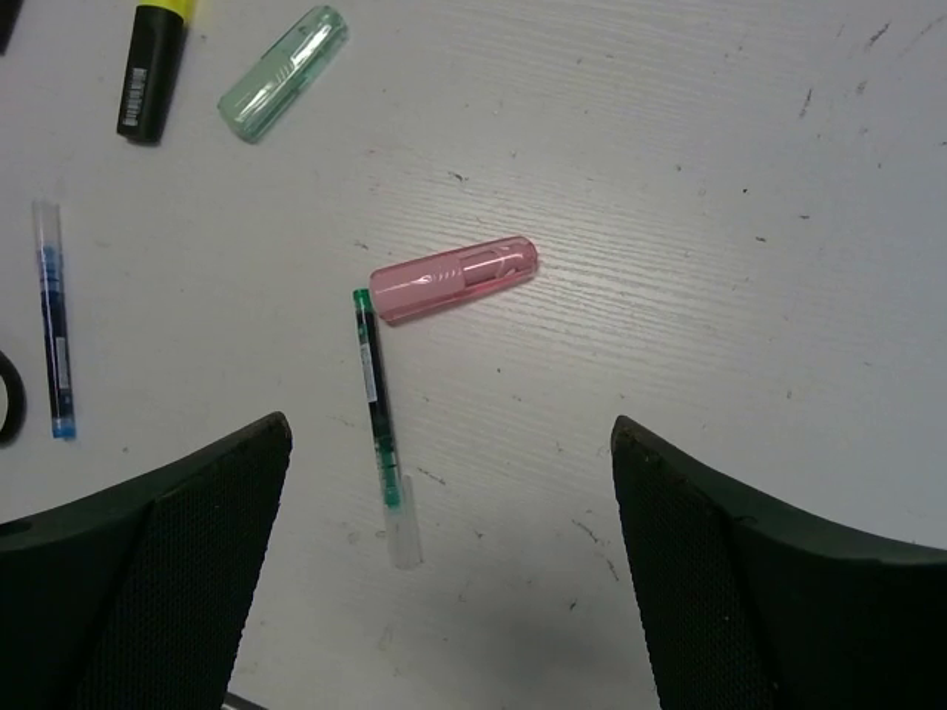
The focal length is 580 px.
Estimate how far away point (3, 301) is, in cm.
34.7
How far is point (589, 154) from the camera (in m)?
0.290
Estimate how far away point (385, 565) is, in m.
0.294
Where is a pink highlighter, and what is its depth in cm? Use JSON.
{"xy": [409, 289], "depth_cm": 28.9}
